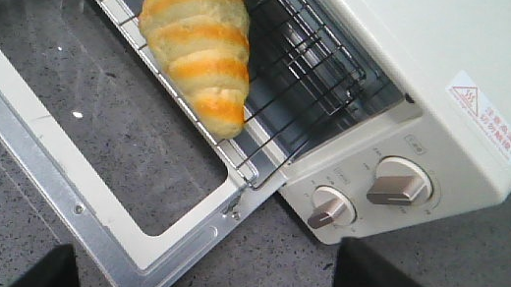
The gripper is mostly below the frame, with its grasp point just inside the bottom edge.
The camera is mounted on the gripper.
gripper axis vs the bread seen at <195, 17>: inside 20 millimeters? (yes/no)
No.

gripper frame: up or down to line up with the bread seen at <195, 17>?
up

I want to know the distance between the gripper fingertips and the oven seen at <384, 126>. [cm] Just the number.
21.5

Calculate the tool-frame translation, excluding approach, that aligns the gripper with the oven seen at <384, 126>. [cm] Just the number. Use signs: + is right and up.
10.8, -2.3

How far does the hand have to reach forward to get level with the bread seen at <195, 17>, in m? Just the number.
0.242

